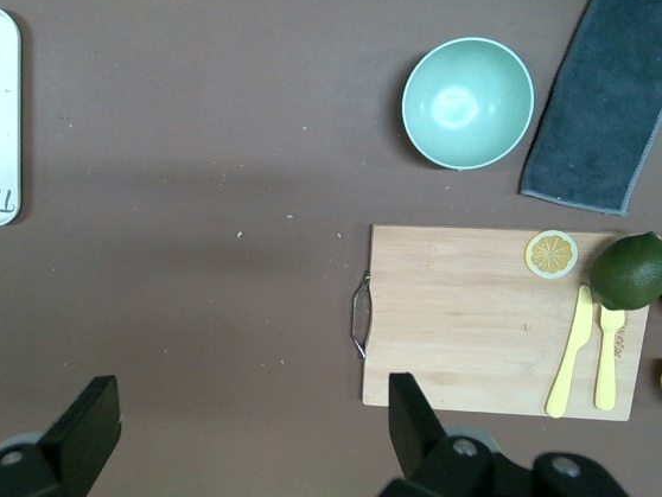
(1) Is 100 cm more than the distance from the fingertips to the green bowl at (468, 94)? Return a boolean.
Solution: True
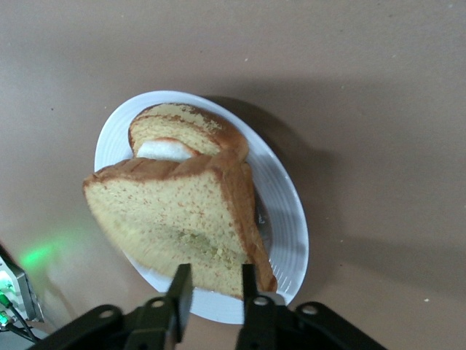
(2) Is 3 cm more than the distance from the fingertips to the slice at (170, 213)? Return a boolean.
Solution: False
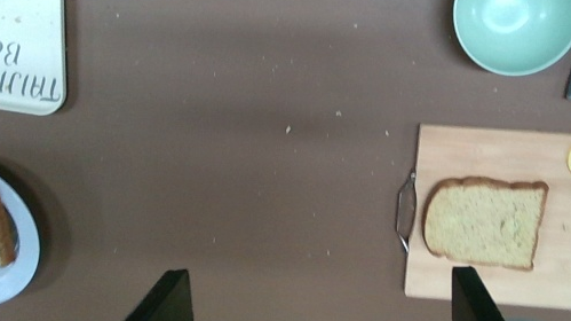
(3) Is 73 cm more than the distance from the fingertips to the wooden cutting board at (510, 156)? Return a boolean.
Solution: True
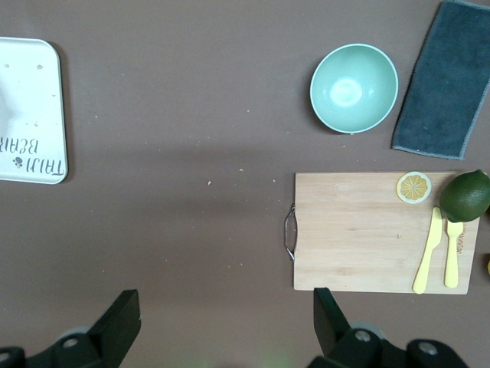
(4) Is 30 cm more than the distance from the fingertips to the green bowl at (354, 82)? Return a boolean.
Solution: False
